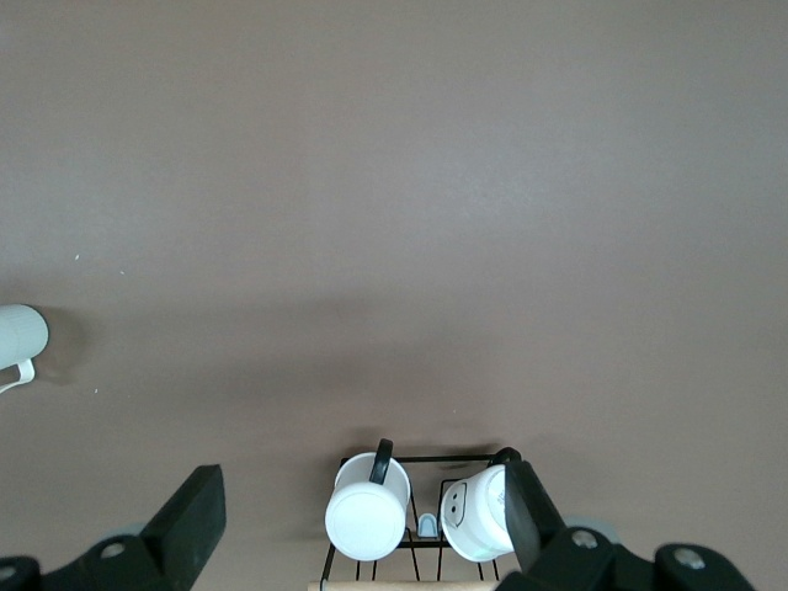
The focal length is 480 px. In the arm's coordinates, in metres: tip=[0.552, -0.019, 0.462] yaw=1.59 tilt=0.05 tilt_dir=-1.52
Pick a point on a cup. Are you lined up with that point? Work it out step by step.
Cup: pixel (365, 514)
Going straight down, the gripper lands at: (403, 302)
Error right in the picture ≈ -0.040 m
Error up in the picture ≈ -0.216 m
Picture right, in the arm's axes = (cos(yaw), sin(yaw)) = (cos(1.59), sin(1.59)) = (-0.019, 1.000)
Picture up, in the arm's axes = (-sin(yaw), cos(yaw)) = (-1.000, -0.019)
Move = error right × picture right + error up × picture up = -0.040 × (-0.019, 1.000) + (-0.216) × (-1.000, -0.019) = (0.217, -0.036) m
New position = tip + move = (0.552, -0.019) + (0.217, -0.036) = (0.769, -0.055) m
Distance to move = √(0.217² + (-0.036)²) = 0.220 m
Lined up (within 0.02 m)? 0.220 ≥ 0.02, so no
